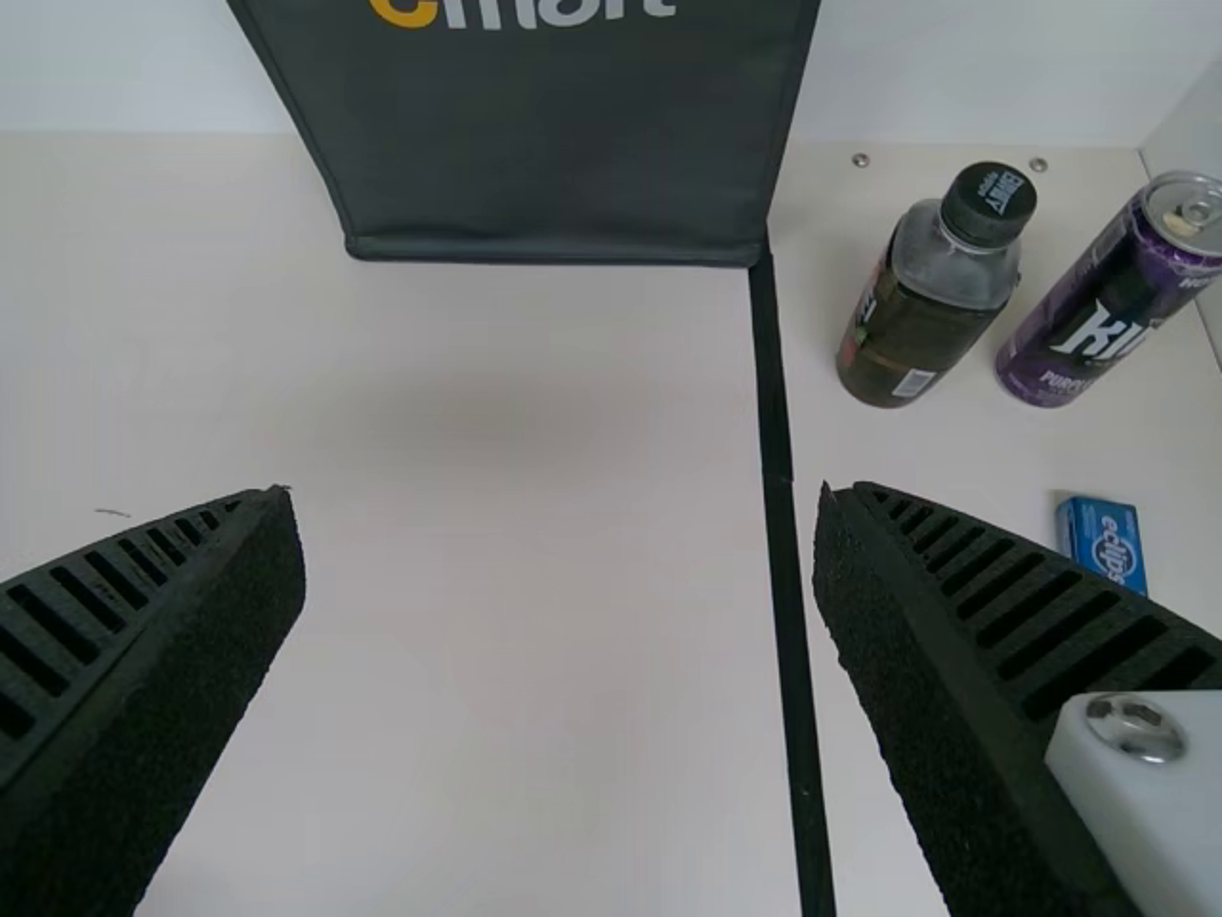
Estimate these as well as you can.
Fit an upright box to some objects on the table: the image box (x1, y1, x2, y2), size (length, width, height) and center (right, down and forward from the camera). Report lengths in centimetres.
plastic bottle: [836, 162, 1037, 407], [6.5, 5.3, 16.7], [17.7, -8.4, 42.6] cm

